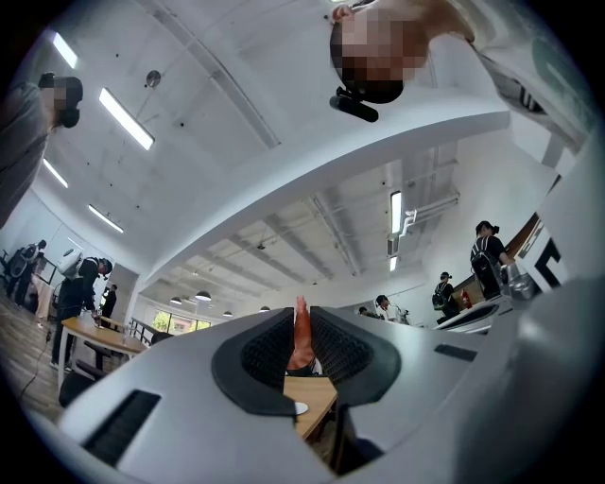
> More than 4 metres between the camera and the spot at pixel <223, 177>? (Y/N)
N.
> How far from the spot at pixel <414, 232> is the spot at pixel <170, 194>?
About 5.94 metres.
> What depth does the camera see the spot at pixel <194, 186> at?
About 2.53 metres.
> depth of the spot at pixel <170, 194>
About 2.56 metres.
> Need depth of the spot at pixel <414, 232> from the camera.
About 3.02 metres.
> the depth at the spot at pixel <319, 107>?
About 1.56 metres.
